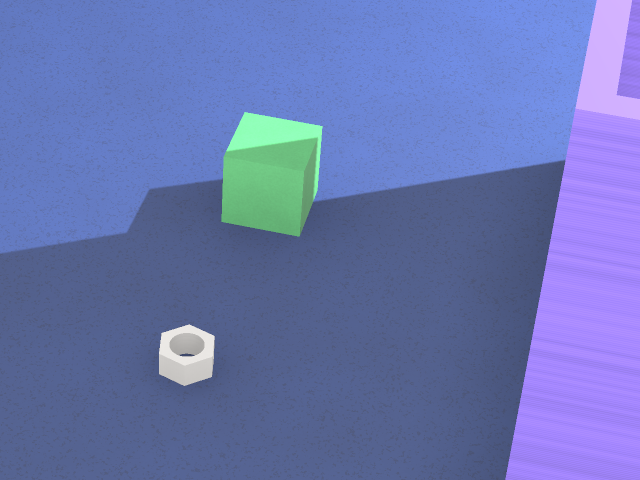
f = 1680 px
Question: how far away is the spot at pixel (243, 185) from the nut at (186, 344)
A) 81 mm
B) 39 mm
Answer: A

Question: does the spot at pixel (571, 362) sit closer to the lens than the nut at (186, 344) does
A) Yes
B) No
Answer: A

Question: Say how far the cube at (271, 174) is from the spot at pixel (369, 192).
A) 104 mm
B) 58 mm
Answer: B

